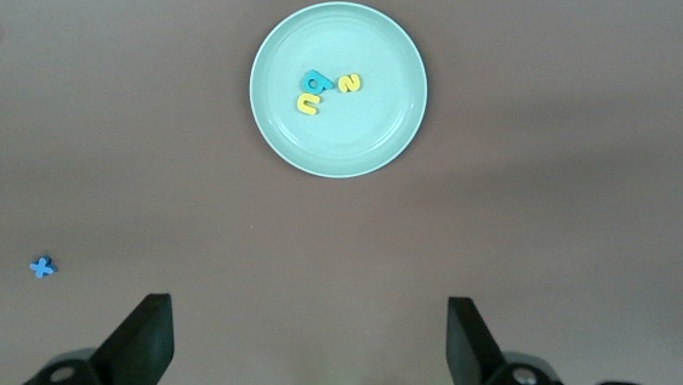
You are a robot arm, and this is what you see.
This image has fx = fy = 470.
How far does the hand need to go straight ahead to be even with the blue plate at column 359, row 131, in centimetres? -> 39.7
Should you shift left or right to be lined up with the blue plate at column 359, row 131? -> right
